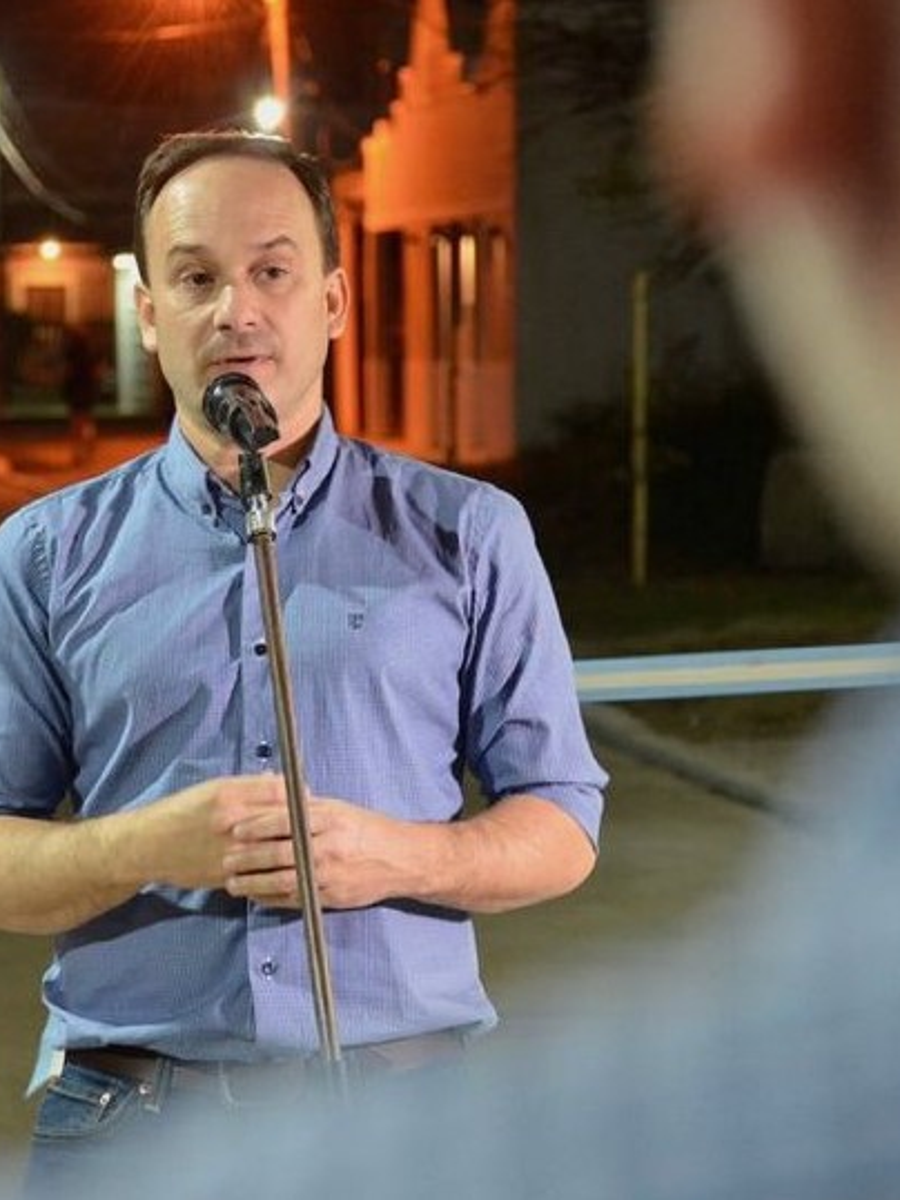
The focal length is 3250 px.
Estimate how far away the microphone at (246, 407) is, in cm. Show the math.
Opposite edges: (215, 378), (267, 448)
Actual span across the line of sight ≈ 7.8 cm
Apparent span = √((267 - 215)² + (448 - 378)²) = 87 px
Distance from the camera = focal length × actual span / apparent span = 3250 × 7.8 / 87 = 291.4 cm
